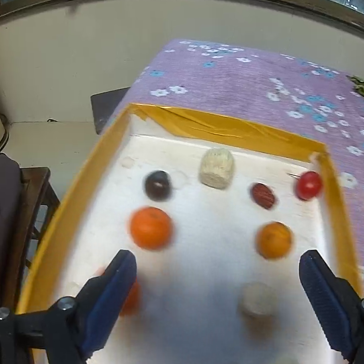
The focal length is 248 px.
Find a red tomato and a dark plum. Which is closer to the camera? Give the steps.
Red tomato: pixel (308, 185), depth: about 23.7 cm
Dark plum: pixel (157, 184), depth: about 21.0 cm
Depths: 21.0 < 23.7
Answer: dark plum
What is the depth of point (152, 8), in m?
0.92
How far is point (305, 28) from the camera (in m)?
0.98
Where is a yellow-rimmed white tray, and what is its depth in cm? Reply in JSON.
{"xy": [339, 214], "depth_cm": 20.8}
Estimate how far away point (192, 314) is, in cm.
16.2
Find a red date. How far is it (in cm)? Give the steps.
Position in the image: (263, 194)
Edge pixels: (252, 186), (273, 205)
Span in pixels = sqrt((273 - 252)^2 + (205 - 186)^2) = 28 px
Real span: about 2.8 cm
Depth = focal length * real span / span in pixels = 248 * 2.8 / 28 = 24.8 cm
